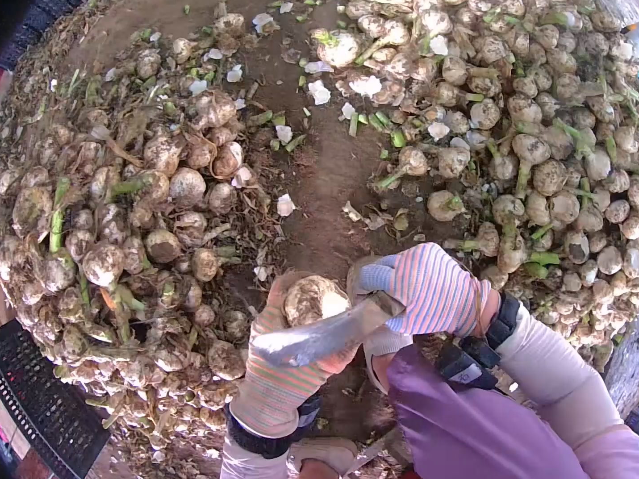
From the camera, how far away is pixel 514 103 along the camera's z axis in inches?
11.71

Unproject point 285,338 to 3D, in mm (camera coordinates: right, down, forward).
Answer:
(-25, 66, 177)

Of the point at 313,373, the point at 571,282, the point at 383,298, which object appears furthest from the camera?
the point at 571,282

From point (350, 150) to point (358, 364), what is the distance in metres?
0.364

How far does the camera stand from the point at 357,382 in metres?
0.450

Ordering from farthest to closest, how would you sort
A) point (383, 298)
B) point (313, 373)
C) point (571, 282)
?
point (571, 282) → point (383, 298) → point (313, 373)

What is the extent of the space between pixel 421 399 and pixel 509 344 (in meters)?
0.102

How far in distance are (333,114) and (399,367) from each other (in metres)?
0.377

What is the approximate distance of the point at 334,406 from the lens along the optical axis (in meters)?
0.459

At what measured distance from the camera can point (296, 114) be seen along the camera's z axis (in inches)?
16.31

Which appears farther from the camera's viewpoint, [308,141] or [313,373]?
[308,141]

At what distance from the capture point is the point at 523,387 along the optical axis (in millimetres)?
203

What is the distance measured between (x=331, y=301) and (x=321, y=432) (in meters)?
0.428

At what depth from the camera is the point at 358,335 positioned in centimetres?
19.5

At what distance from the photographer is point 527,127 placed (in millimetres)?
294

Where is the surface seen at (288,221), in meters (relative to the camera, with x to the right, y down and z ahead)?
(-0.049, -0.029, 0.430)

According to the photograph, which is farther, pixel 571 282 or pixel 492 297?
pixel 571 282

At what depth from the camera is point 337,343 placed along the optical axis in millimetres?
185

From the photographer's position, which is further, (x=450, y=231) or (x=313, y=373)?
(x=450, y=231)

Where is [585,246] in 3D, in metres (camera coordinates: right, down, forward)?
(0.435, 0.004, 0.294)

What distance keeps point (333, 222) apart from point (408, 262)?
0.714ft

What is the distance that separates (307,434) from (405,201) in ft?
1.637

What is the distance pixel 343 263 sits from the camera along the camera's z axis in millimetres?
436
